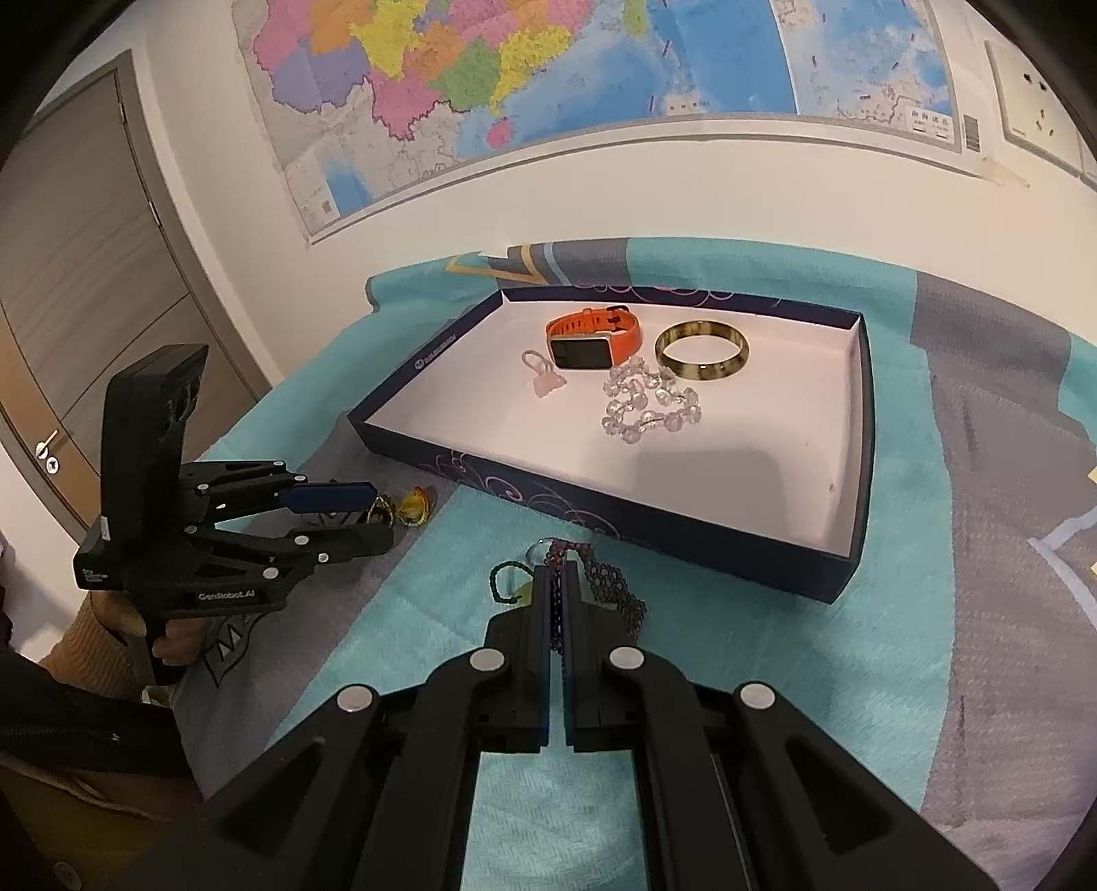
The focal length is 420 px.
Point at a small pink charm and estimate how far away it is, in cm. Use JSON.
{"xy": [546, 382], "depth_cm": 27.6}
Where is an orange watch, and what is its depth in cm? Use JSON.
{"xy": [592, 338], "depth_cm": 25.6}
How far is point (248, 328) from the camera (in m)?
1.08
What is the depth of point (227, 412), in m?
1.10
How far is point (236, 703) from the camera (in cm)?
16.1
